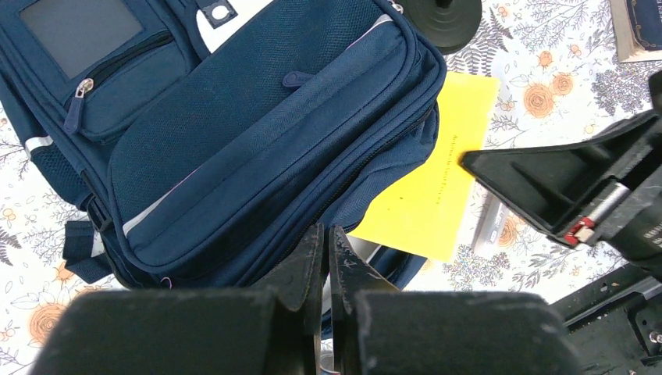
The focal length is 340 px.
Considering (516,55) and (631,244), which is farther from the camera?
(516,55)

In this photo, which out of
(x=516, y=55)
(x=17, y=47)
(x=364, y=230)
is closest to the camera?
(x=364, y=230)

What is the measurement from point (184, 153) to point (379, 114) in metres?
0.127

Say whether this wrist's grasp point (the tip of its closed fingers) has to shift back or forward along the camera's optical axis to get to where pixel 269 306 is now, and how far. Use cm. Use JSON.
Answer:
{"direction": "back", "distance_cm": 11.3}

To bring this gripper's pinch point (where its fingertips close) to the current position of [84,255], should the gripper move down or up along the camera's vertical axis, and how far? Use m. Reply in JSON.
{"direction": "down", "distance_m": 0.047}

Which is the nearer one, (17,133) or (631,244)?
(631,244)

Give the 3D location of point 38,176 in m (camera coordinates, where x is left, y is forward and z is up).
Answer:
(0.310, 0.350, 0.016)

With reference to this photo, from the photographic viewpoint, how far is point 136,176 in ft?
0.714

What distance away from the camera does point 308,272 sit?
0.090 m

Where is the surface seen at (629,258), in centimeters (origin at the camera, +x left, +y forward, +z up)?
(-20.4, 22.7, -4.6)

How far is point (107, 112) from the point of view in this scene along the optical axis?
11.88 inches

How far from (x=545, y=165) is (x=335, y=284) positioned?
0.225 metres

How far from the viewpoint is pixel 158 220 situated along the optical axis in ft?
0.672

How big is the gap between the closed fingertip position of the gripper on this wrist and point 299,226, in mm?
36

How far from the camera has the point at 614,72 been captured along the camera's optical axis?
43.5cm

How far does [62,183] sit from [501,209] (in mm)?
465

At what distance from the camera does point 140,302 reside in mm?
34

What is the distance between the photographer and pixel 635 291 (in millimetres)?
424

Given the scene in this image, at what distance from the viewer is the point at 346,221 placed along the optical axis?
0.545 ft

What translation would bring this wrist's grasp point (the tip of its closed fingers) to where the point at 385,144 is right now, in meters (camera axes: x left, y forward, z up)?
(-0.030, 0.030, 0.044)

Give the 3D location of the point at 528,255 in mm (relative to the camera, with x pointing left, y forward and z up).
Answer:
(-240, 407, -78)

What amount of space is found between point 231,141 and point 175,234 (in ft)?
0.216

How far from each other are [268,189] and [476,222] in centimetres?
30.1

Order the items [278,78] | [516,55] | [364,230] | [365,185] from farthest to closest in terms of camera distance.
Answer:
[516,55] > [364,230] > [278,78] > [365,185]

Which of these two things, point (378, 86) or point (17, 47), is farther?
point (17, 47)

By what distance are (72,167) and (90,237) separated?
75 mm

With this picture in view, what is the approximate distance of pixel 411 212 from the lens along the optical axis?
267 millimetres
